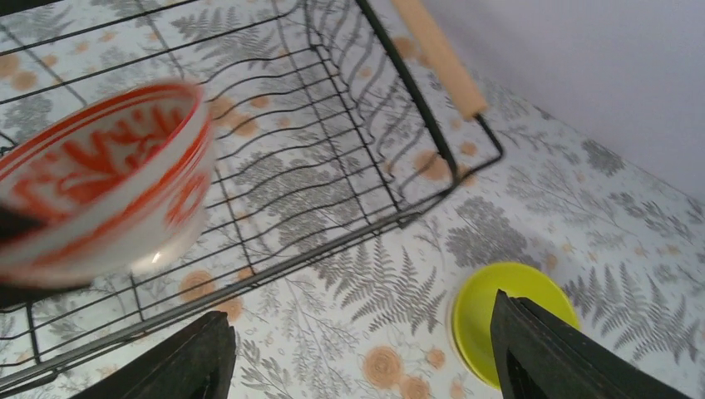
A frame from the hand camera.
Q: To grab the patterned bowl @ (109, 174), should the gripper move toward the left or right side of the image? Format: JSON
A: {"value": "left"}
Q: Where would you grab the patterned bowl @ (109, 174), its left or right side, to pull it in toward the middle of the image? Format: JSON
A: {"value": "right"}
